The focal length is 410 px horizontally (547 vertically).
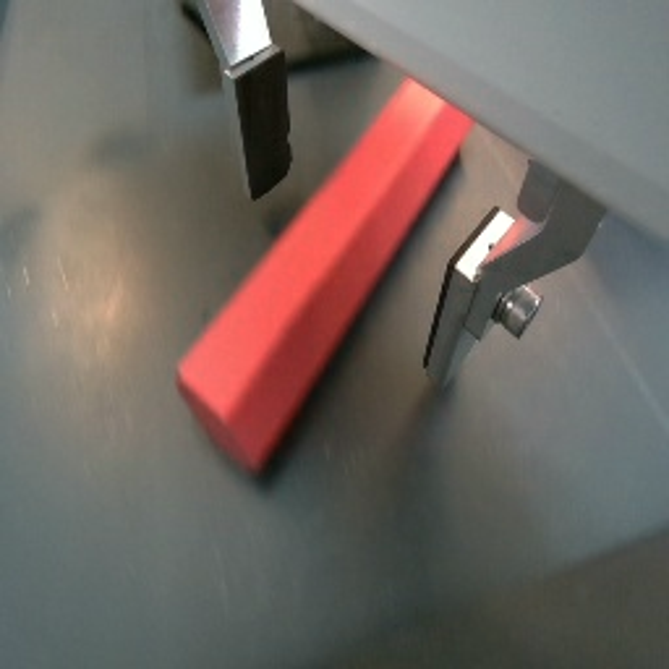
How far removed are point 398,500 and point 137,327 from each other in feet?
0.343

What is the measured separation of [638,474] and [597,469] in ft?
0.040

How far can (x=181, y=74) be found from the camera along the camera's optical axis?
0.226 m

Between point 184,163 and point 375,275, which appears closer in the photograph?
point 375,275

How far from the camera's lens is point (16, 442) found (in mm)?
133

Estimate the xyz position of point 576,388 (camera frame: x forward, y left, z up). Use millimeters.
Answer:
(135, -83, -13)

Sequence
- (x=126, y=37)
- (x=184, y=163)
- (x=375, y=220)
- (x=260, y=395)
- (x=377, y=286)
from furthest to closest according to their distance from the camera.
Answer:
(x=126, y=37) > (x=184, y=163) > (x=377, y=286) > (x=375, y=220) > (x=260, y=395)

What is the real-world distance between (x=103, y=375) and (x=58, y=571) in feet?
0.160

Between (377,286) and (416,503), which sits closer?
(416,503)

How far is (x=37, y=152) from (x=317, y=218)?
0.525 ft

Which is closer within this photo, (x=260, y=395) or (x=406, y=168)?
(x=260, y=395)

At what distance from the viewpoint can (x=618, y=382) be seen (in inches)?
5.34

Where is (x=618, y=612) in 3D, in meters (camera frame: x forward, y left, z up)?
(0.090, -0.065, -0.047)

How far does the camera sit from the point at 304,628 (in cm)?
10.8

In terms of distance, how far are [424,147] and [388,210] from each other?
1.10 inches

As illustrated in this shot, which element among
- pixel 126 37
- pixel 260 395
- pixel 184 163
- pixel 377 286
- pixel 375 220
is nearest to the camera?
pixel 260 395

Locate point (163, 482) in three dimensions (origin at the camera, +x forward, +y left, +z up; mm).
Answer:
(126, 51, -34)

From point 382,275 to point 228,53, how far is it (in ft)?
0.261

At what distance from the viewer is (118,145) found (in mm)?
200

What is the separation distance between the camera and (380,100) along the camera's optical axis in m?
0.209

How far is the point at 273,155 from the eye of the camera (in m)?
0.158

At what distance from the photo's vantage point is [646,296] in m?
0.151

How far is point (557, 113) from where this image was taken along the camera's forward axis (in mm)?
56
